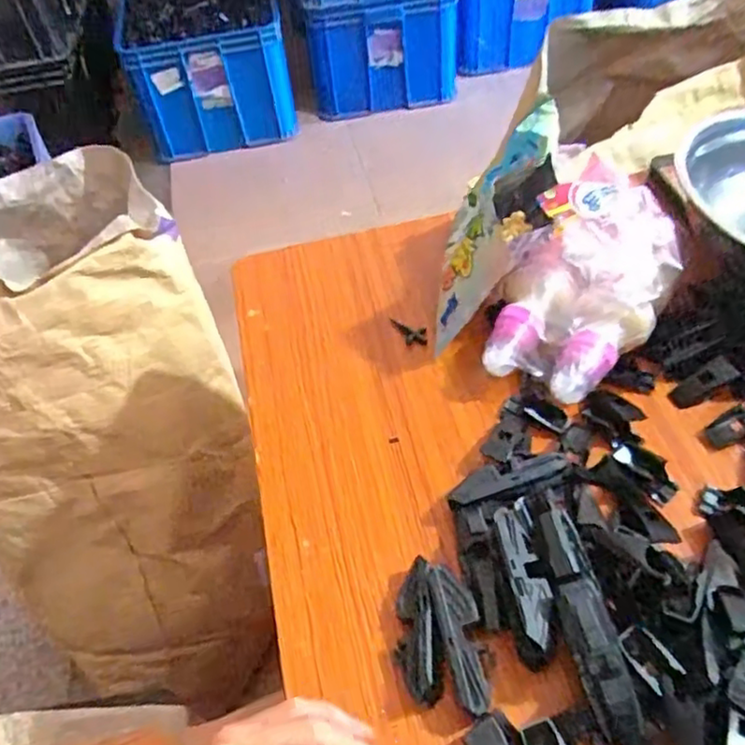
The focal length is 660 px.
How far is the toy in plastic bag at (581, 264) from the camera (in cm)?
42.5
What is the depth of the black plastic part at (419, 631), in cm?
34.1
